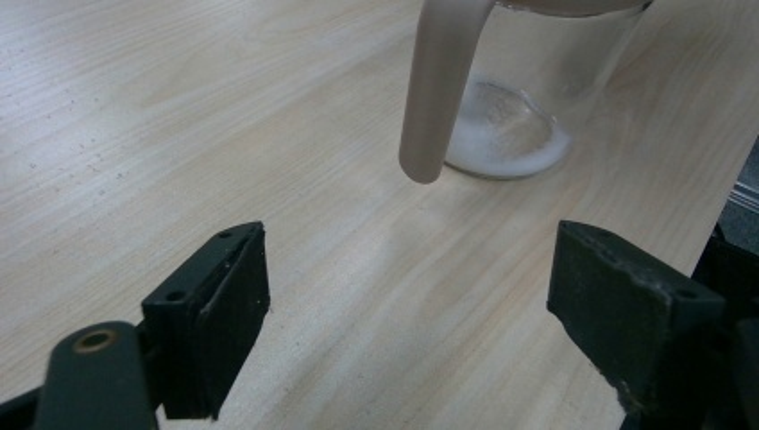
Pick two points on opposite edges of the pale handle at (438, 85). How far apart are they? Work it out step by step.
Real size ≈ 1.7 cm
Opposite edges: (410, 76), (462, 93)
Apparent size = sqrt((462 - 410)^2 + (93 - 76)^2) = 55 px
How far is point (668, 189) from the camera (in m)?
0.181
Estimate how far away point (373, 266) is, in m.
0.152
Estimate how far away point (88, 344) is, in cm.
6.1
